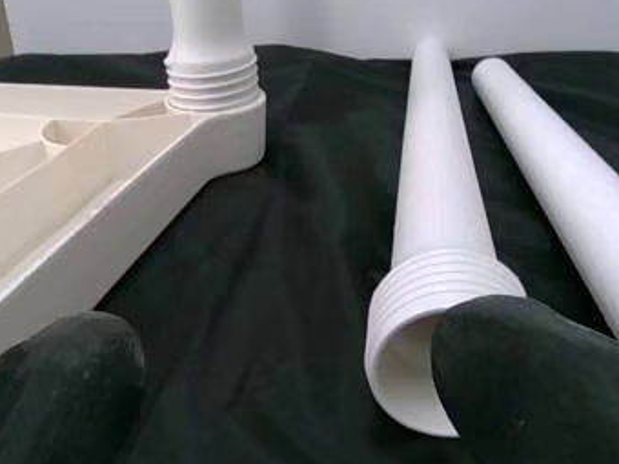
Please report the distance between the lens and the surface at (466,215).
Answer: 0.226 m.
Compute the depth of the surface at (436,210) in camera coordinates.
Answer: 0.230 m.
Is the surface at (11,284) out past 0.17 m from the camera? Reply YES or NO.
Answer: YES.
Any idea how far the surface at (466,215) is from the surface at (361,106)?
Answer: 0.209 m.
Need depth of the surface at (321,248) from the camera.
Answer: 0.280 m.
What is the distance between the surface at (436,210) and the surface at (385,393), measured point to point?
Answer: 0.069 m.
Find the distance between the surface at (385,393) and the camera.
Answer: 0.183 m.
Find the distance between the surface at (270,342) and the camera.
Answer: 0.225 m.
